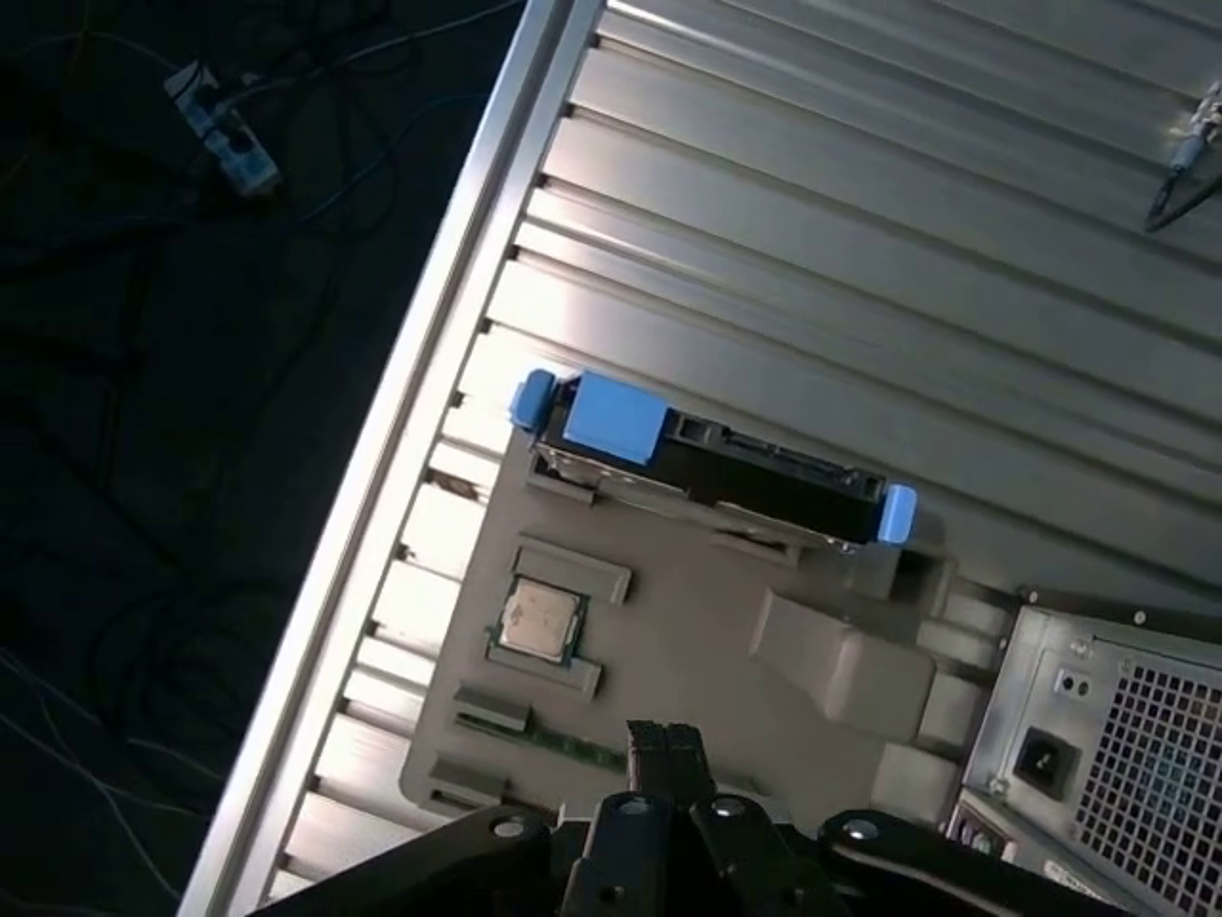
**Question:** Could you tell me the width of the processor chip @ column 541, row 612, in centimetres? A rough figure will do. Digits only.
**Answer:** 3

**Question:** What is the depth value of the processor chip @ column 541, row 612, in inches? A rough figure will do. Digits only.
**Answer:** 14

